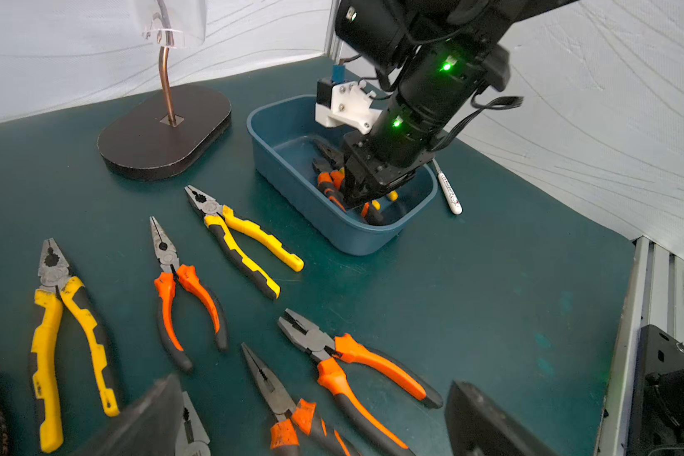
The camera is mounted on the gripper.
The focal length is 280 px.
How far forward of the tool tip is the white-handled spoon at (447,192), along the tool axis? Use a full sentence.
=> Along the tool axis, the white-handled spoon at (447,192) sits beyond the tool tip by 36.2 centimeters.
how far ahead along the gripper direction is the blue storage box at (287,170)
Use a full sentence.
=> Only counting the approach direction, the blue storage box at (287,170) is forward of the fingertip plane by 26.0 centimeters.
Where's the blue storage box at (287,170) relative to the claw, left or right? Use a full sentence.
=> To line up with the blue storage box at (287,170), the gripper must shift left.
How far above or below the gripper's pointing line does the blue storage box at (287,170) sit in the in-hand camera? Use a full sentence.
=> In tool coordinates, the vertical delta from the gripper's pointing axis to the blue storage box at (287,170) is 0.8 centimeters up.
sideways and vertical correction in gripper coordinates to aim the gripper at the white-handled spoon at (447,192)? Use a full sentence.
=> It's 20.9 centimeters to the right and 5.0 centimeters down in the gripper's frame.
